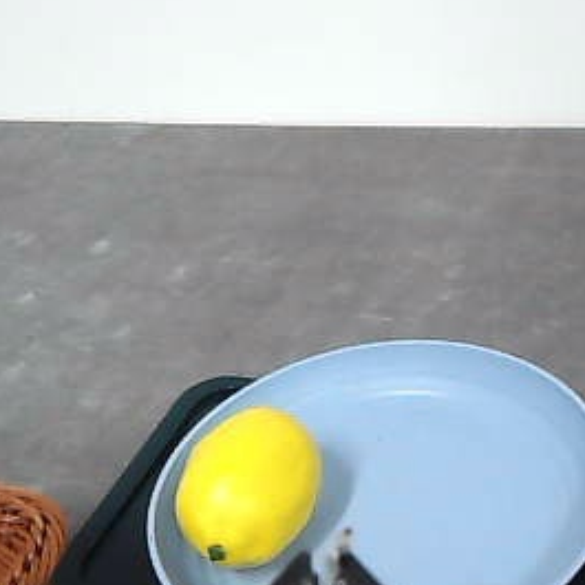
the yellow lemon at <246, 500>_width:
6.7 cm
